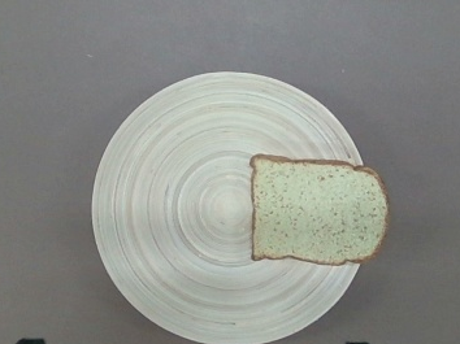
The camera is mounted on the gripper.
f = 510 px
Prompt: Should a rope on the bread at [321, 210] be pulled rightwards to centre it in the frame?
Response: no

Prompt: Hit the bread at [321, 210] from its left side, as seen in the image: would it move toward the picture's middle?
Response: no

